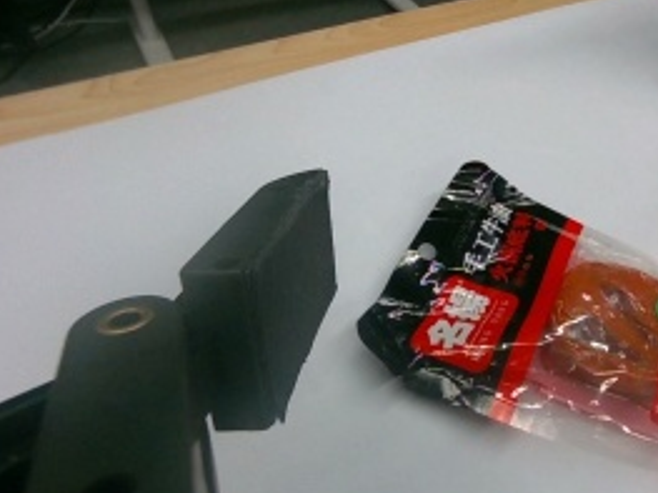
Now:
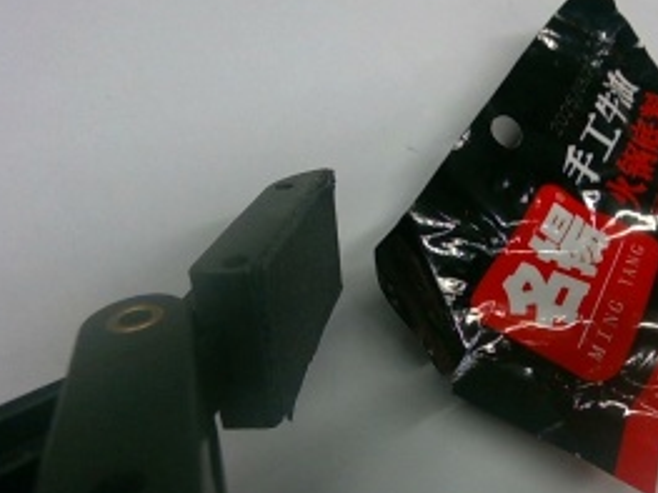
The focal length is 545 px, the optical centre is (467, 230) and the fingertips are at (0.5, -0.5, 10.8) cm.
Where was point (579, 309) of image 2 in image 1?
[466, 338]
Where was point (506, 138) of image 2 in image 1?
[427, 255]
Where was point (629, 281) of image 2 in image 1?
[497, 320]
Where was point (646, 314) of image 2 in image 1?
[503, 337]
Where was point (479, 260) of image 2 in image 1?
[415, 321]
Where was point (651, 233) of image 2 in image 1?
[513, 293]
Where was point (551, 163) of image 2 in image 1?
[455, 263]
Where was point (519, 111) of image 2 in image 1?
[434, 238]
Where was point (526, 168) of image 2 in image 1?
[440, 268]
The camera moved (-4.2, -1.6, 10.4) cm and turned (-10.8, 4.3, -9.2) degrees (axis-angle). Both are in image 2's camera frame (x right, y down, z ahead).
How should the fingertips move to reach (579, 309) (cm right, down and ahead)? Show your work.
Same point in image 1: (466, 338)
Lens distortion: small
With the camera's turn undone = (466, 338) rotated by (10.8, -4.3, 9.2) degrees = (417, 230)
Shift in x = 417 - 579 = -162 px
Pixels from centre = 417 - 467 = -50 px
Depth = (focal length · move right - pixels from centre · move ahead) / shift = (545 · (-4.2) - (-50) · 10.4) / (-162) = (-2289 - (-520)) / (-162) = -1769 / (-162) = 10.9 cm
Right of the camera = (x - centre x) · depth / focal length = (579 - 467) · 10.9 / 545 = 2.2 cm
Down from the camera = (y - centre y) · depth / focal length = (309 - 230) · 10.9 / 545 = 1.6 cm
From the fingertips = (right, down, depth) - fingertips = (2.2, 1.6, 10.9) - (0.5, -0.5, 10.8) = (1.7, 2.1, 0.1) cm
Between the fingers? no
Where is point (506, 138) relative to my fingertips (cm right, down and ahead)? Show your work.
Same point in image 1: (427, 255)
Lens distortion: small
With the camera's turn undone = (427, 255) rotated by (10.8, -4.3, 9.2) degrees = (390, 142)
Shift in x = 390 - 506 = -116 px
Pixels from centre = 390 - 467 = -77 px
Depth = (focal length · move right - pixels from centre · move ahead) / shift = (545 · (-4.2) - (-77) · 10.4) / (-116) = (-2289 - (-800.8)) / (-116) = -1488.2 / (-116) = 12.8 cm
Right of the camera = (x - centre x) · depth / focal length = (506 - 467) · 12.8 / 545 = 0.9 cm
Down from the camera = (y - centre y) · depth / focal length = (138 - 230) · 12.8 / 545 = -2.2 cm
From the fingertips = (right, down, depth) - fingertips = (0.9, -2.2, 12.8) - (0.5, -0.5, 10.8) = (0.4, -1.7, 2.0) cm
Between the fingers? no
